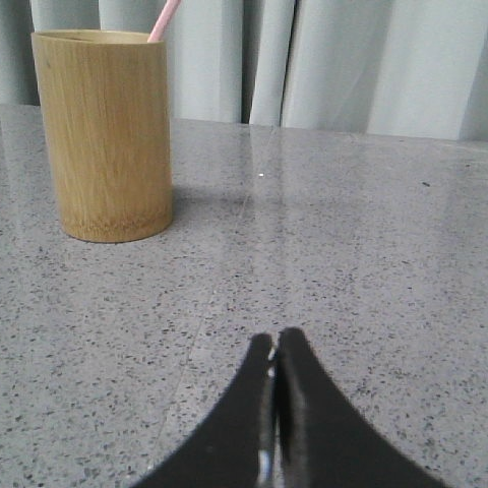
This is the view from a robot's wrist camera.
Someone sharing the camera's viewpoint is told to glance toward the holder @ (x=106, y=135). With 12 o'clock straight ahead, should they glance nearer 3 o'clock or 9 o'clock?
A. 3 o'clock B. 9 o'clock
B

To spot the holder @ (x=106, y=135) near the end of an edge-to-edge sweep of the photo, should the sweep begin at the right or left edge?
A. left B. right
B

